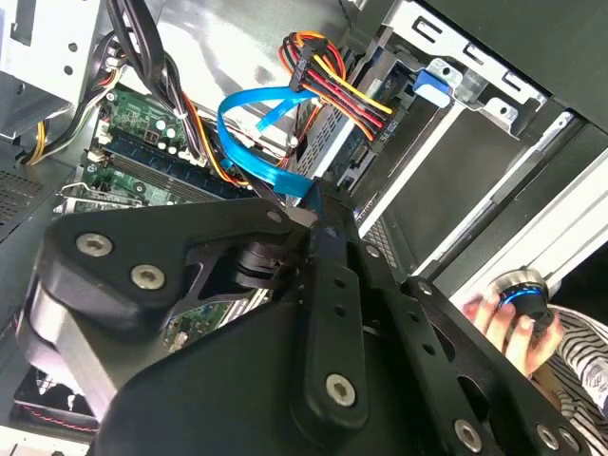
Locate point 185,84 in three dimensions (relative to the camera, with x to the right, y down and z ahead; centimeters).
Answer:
(-9.8, -11.9, 31.4)

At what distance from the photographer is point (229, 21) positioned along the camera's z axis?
28.9 cm

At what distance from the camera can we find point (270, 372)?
0.068 m

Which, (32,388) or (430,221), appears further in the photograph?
(32,388)

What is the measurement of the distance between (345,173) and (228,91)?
0.565 ft

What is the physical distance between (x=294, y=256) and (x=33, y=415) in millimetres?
322

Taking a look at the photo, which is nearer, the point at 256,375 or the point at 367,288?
the point at 256,375

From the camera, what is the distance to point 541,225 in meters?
0.414

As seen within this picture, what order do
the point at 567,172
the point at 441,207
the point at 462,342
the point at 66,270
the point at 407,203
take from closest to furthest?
the point at 66,270
the point at 462,342
the point at 567,172
the point at 441,207
the point at 407,203

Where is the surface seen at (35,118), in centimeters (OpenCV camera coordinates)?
(-14.1, -5.7, 19.7)

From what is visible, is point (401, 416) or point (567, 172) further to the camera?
point (567, 172)

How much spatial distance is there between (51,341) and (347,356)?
57 mm

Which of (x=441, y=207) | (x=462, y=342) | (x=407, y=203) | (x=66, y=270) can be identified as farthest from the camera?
(x=407, y=203)

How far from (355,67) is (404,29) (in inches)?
3.06

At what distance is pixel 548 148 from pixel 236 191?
239mm

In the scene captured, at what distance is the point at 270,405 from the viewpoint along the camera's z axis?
63mm

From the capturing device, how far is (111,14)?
0.186 m

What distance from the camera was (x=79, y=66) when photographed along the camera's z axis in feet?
0.501

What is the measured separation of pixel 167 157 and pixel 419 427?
300mm

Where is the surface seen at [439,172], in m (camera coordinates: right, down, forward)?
(0.098, -0.038, 0.268)

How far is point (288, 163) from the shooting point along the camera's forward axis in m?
0.276

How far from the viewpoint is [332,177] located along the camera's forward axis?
20.5 centimetres

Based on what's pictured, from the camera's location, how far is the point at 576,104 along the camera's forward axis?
0.159 m
